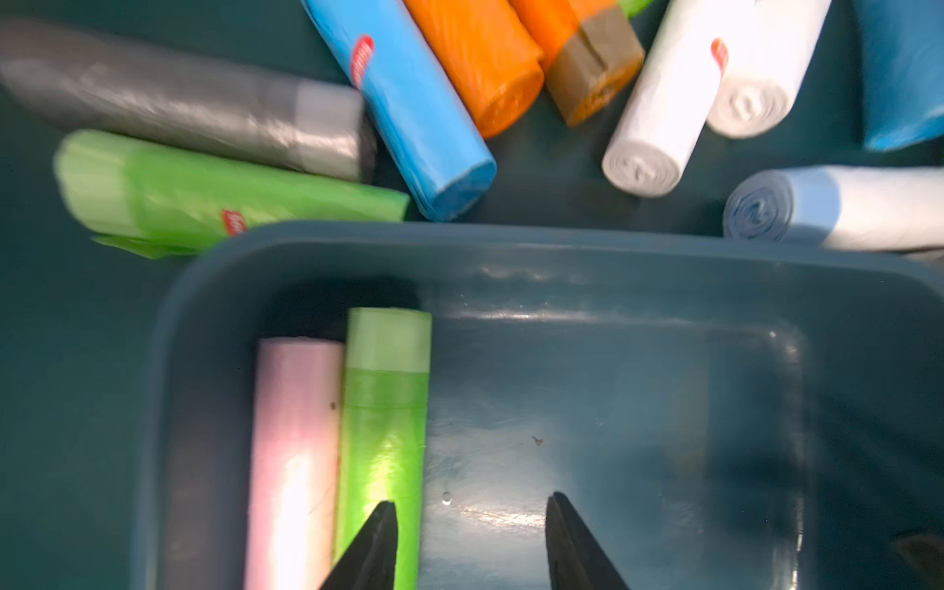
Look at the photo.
1. how much distance between gripper fingers and the shallow dark-teal plastic storage box at (x=612, y=409)
[a] 10.0 inches
[b] 5.4 inches
[c] 2.9 inches
[d] 1.6 inches
b
